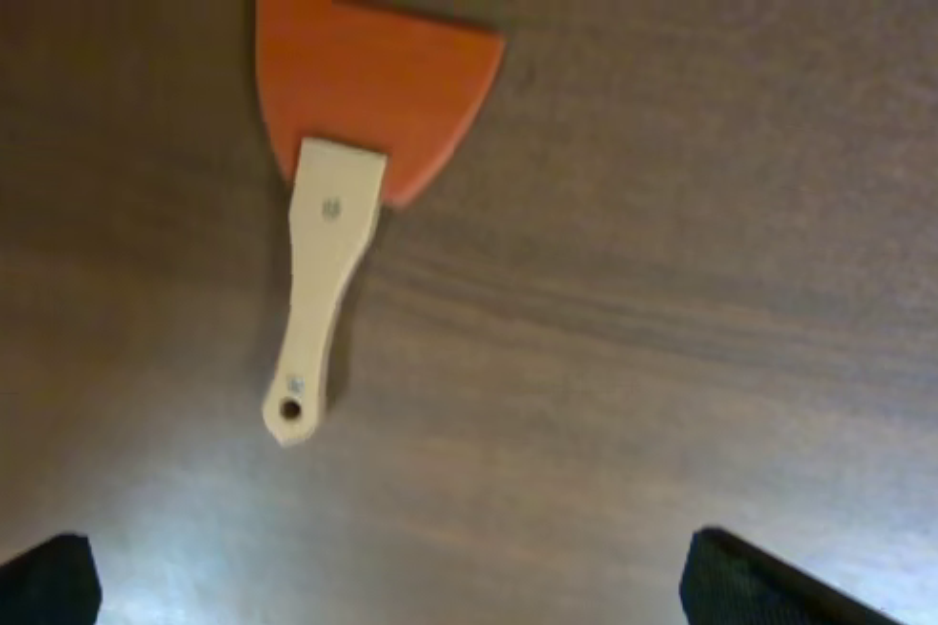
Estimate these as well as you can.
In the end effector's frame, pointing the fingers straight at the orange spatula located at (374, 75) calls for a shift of 0.7 centimeters to the left and 6.1 centimeters up.
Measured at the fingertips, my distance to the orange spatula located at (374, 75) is 20.0 centimeters.
